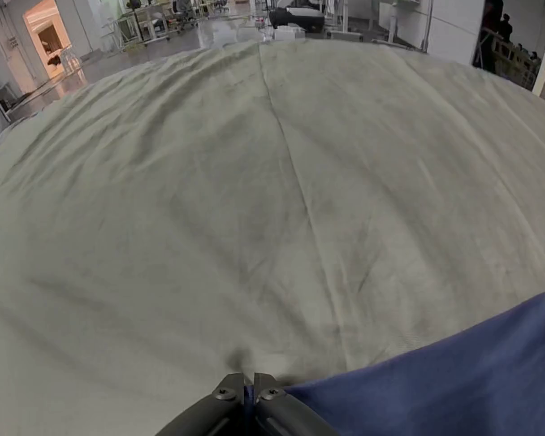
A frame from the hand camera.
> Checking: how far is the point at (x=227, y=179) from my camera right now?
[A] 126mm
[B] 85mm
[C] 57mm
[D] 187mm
D
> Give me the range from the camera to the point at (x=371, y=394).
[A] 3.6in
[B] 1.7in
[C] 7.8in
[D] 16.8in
A
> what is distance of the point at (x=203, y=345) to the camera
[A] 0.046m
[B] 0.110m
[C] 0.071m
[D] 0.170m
B
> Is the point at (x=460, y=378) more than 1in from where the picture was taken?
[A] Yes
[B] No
A
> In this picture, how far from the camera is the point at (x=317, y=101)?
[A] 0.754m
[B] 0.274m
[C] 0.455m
B
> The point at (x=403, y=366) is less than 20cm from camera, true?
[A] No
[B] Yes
B
